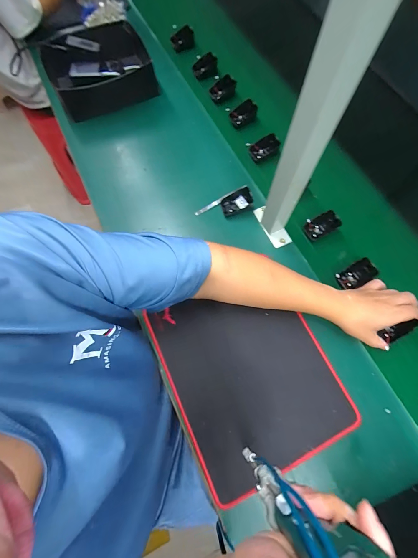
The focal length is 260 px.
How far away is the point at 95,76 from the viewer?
573 mm

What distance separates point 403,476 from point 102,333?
0.496m

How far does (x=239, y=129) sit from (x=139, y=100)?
255 mm

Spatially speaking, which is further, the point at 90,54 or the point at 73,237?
the point at 90,54

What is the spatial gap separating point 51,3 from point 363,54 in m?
0.860

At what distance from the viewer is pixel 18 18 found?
56.4 centimetres

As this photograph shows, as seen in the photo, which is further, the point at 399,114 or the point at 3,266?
the point at 399,114

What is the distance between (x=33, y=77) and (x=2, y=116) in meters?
0.719

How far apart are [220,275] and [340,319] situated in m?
0.212

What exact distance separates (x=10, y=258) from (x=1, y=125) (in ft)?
4.799

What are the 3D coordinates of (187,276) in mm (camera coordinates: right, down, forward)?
(-27, -5, 350)

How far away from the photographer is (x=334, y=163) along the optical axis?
1.799 ft

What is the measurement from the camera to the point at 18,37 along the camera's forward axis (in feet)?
2.003

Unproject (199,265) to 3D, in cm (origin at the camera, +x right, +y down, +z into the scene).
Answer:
(-1.1, -2.0, 36.2)

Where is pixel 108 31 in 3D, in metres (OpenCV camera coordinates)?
(-0.221, -0.551, 0.566)

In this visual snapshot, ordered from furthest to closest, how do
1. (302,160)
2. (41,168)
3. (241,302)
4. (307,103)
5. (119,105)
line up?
(41,168)
(119,105)
(241,302)
(302,160)
(307,103)

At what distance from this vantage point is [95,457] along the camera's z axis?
25.7 centimetres

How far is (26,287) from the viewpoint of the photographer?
22.6 centimetres

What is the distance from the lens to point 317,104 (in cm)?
27.3

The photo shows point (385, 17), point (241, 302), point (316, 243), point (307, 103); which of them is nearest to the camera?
point (385, 17)

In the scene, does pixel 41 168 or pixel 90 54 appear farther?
pixel 41 168

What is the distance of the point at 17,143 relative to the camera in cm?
127.9

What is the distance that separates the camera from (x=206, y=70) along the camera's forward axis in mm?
648
